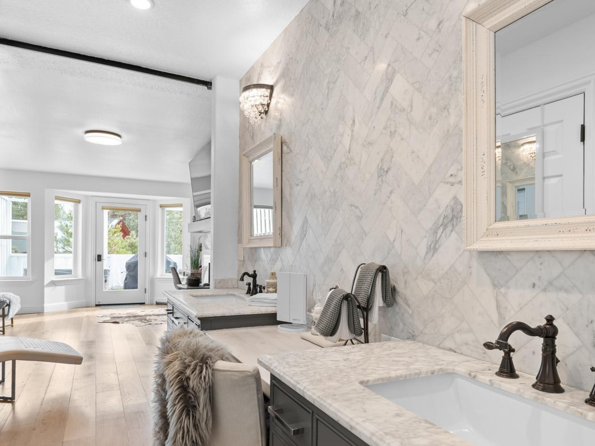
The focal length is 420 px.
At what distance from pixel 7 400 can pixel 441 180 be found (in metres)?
3.53

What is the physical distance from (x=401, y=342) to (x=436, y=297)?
214mm

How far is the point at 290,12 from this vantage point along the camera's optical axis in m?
2.66

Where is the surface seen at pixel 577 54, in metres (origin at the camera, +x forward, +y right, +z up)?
(1.03, 0.69, 0.41)

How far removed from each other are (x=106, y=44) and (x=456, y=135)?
2700 mm

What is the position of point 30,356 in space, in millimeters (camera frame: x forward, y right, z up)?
(2973, -1889, -949)

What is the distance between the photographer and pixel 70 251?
811 centimetres

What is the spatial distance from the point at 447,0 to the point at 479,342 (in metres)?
1.14

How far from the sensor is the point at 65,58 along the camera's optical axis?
10.5ft

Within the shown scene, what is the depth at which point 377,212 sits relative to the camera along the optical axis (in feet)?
5.92

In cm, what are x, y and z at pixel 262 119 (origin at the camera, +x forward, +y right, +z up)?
(315, -26, 77)

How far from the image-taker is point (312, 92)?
243 cm

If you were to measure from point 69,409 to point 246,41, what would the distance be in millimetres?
2977

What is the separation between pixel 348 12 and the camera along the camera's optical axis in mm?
2102

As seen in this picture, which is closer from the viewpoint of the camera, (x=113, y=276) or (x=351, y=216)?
(x=351, y=216)

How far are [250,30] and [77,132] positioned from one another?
332 centimetres

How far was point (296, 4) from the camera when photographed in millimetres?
2574

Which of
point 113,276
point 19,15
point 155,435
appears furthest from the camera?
point 113,276

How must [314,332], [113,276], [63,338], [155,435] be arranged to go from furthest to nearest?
[113,276]
[63,338]
[314,332]
[155,435]

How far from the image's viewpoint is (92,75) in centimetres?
357

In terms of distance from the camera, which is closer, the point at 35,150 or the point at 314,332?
the point at 314,332

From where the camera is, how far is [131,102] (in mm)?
4185

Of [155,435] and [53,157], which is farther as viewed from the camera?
[53,157]
